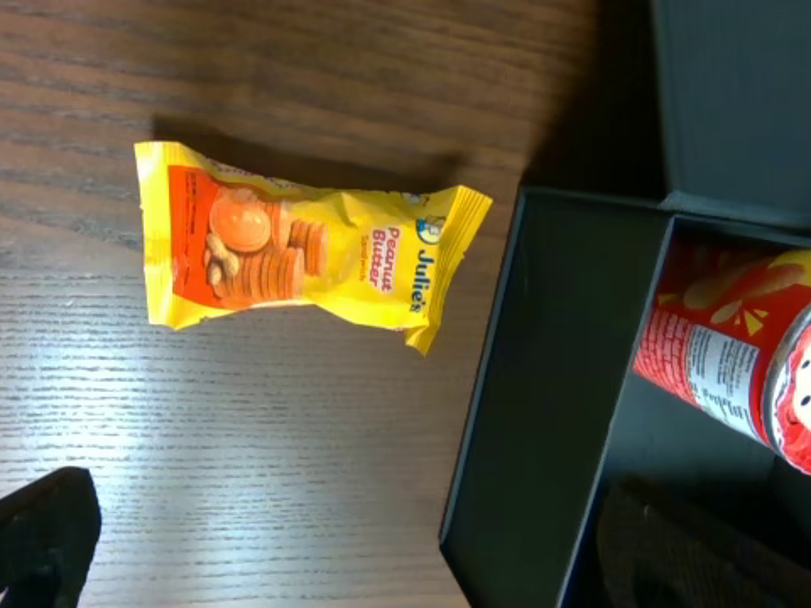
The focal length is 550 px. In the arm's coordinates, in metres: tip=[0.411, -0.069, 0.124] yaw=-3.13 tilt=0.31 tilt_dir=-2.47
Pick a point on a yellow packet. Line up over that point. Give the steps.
Yellow packet: at (261, 242)
Where the gripper would land: (259, 301)
Gap right in the picture ≈ -0.002 m
Gap up in the picture ≈ 0.029 m
Picture right, in the arm's axes = (cos(yaw), sin(yaw)) = (cos(-3.13), sin(-3.13)) = (-1.000, -0.012)
Picture up, in the arm's axes = (-sin(yaw), cos(yaw)) = (0.012, -1.000)
Move = gap right * picture right + gap up * picture up = -0.002 * (-1.000, -0.012) + 0.029 * (0.012, -1.000) = (0.002, -0.029) m
Goal = tip + move = (0.411, -0.069) + (0.002, -0.029) = (0.413, -0.098) m
Distance to move = sqrt(0.002^2 + (-0.029)^2) = 0.029 m
Lined up to begin with (within 0.02 m)? 0.029 >= 0.02, so no
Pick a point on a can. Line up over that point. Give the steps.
Can: at (759, 347)
Where the gripper would land: (259, 301)
Gap right in the picture ≈ 0.151 m
Gap up in the picture ≈ -0.001 m
Picture right, in the arm's axes = (cos(yaw), sin(yaw)) = (cos(-3.13), sin(-3.13)) = (-1.000, -0.012)
Picture up, in the arm's axes = (-sin(yaw), cos(yaw)) = (0.012, -1.000)
Move = gap right * picture right + gap up * picture up = 0.151 * (-1.000, -0.012) + (-0.001) * (0.012, -1.000) = (-0.151, -0.001) m
Goal = tip + move = (0.411, -0.069) + (-0.151, -0.001) = (0.260, -0.070) m
Distance to move = sqrt((-0.151)^2 + (-0.001)^2) = 0.151 m
Lined up to begin with (within 0.02 m)? 0.151 >= 0.02, so no
